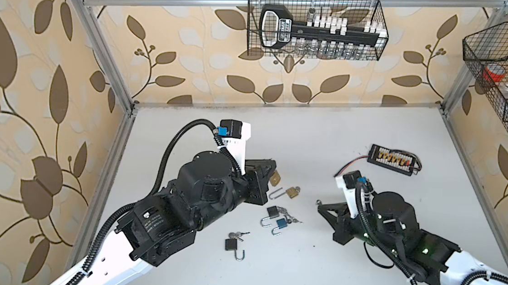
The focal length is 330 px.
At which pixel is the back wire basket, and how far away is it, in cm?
(329, 26), 84.0 cm
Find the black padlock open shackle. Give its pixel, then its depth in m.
(230, 244), 0.898 m
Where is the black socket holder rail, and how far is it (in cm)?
(276, 32), 87.5 cm
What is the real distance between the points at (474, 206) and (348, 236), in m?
0.521
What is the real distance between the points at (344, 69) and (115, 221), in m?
0.910
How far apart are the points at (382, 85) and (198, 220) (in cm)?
93.1
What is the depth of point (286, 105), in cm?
125.7
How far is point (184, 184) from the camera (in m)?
0.453
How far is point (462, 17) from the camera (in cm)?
99.6
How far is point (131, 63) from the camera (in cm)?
113.4
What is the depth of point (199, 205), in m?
0.458
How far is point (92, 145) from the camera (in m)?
1.034
